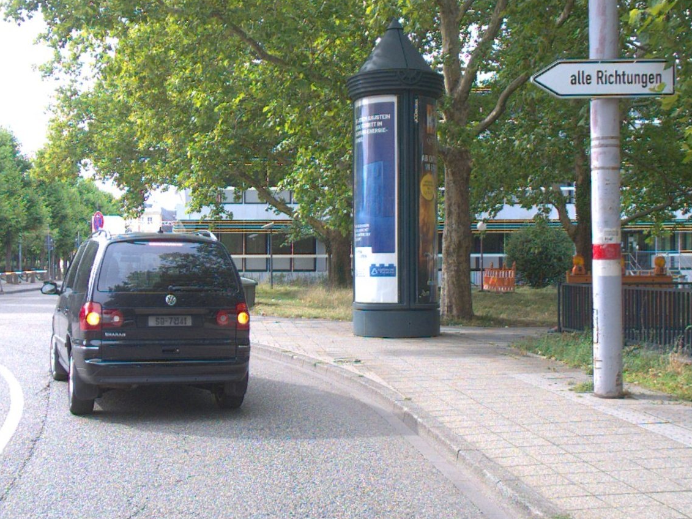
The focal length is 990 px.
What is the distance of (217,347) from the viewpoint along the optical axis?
8.94 metres

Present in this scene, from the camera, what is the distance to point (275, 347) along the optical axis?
15404 mm

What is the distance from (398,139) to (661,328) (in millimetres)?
5207

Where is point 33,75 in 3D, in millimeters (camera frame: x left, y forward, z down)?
(12011, 37199, -6758)

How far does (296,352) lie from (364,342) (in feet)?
5.82

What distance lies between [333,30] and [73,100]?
21.4 metres

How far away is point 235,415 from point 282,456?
203 cm

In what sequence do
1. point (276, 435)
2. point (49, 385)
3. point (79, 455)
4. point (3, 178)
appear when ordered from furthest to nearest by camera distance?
1. point (3, 178)
2. point (49, 385)
3. point (276, 435)
4. point (79, 455)

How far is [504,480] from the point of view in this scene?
6585 millimetres

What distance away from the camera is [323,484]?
6738 mm

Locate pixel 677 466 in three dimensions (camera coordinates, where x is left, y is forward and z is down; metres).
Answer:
(-2.18, 6.75, 1.30)

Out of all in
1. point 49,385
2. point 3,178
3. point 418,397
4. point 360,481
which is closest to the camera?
point 360,481

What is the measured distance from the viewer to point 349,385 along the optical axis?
39.4 ft

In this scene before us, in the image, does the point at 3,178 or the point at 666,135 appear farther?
the point at 3,178

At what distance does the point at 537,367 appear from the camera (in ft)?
40.5

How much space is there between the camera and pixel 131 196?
4326cm

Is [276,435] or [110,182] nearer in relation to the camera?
[276,435]

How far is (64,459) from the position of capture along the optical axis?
7.39 meters

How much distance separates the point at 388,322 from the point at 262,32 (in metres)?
5.41

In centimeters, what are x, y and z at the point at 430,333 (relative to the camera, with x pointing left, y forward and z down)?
(-143, 1709, 121)

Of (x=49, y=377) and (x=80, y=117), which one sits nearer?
(x=49, y=377)

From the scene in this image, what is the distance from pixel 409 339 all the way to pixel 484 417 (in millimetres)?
7576

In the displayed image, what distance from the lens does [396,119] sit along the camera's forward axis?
17.1m
